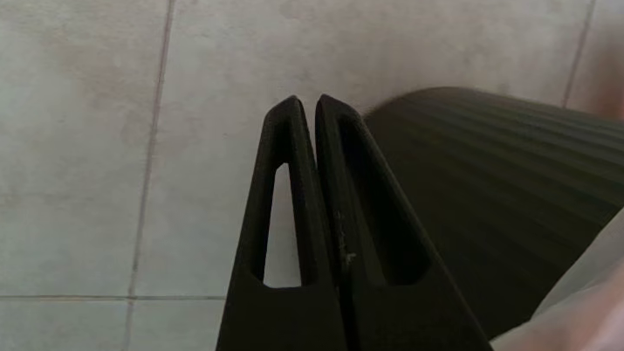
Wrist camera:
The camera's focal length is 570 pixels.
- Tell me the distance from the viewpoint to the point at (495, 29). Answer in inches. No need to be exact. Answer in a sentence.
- The point at (495, 29) is at a depth of 16in.
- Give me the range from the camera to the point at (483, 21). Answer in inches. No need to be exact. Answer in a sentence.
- The picture puts the point at (483, 21) at a depth of 15in.
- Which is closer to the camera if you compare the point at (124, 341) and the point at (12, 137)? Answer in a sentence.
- Of the two, the point at (124, 341) and the point at (12, 137), the one nearest the camera is the point at (12, 137).
